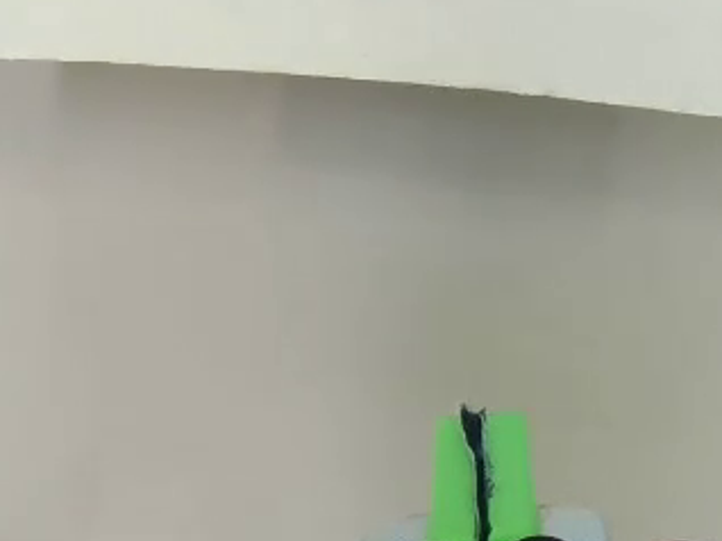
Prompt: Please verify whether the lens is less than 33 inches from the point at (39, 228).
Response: Yes.

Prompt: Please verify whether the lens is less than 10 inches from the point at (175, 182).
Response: No.

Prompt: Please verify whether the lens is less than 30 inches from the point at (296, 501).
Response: Yes.

